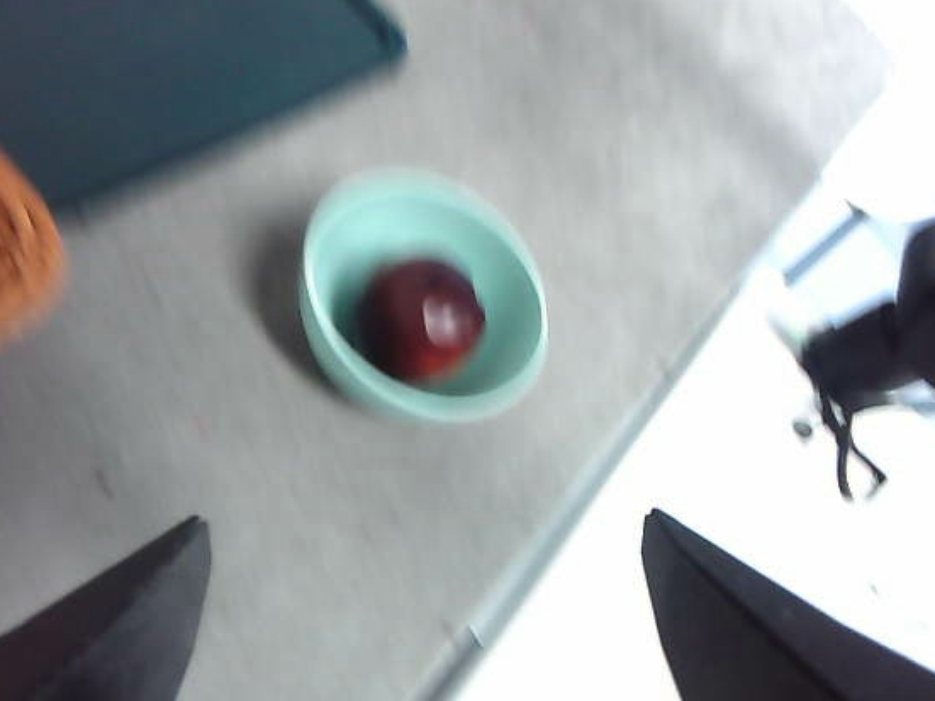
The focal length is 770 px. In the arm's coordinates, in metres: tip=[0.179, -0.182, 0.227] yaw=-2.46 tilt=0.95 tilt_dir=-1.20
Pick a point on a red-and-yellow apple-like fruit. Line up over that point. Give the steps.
Red-and-yellow apple-like fruit: at (421, 313)
Going straight down, the gripper lands at: (214, 693)
Gap right in the image ≈ 0.062 m
Gap up in the image ≈ 0.152 m
Image right, in the arm's axes = (cos(yaw), sin(yaw)) = (cos(-2.46), sin(-2.46)) = (-0.777, -0.630)
Image up, in the arm's axes = (-sin(yaw), cos(yaw)) = (0.630, -0.777)
Move = gap right · image right + gap up · image up = 0.062 · (-0.777, -0.630) + 0.152 · (0.630, -0.777) = (0.048, -0.157) m
Goal = tip + move = (0.179, -0.182) + (0.048, -0.157) = (0.227, -0.339) m
Length of the move = √(0.048² + (-0.157)²) = 0.164 m
Lined up before moving (within 0.02 m)? 0.164 ≥ 0.02, so no
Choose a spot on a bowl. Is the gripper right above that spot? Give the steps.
Bowl: at (379, 219)
Going straight down, the gripper lands at: (214, 693)
Gap right in the image ≈ 0.044 m
Gap up in the image ≈ 0.211 m
Image right, in the arm's axes = (cos(yaw), sin(yaw)) = (cos(-2.46), sin(-2.46)) = (-0.777, -0.630)
Image up, in the arm's axes = (-sin(yaw), cos(yaw)) = (0.630, -0.777)
Move = gap right · image right + gap up · image up = 0.044 · (-0.777, -0.630) + 0.211 · (0.630, -0.777) = (0.099, -0.192) m
Goal = tip + move = (0.179, -0.182) + (0.099, -0.192) = (0.278, -0.374) m
Length of the move = √(0.099² + (-0.192)²) = 0.216 m
Lined up (within 0.02 m)? 0.216 ≥ 0.02, so no
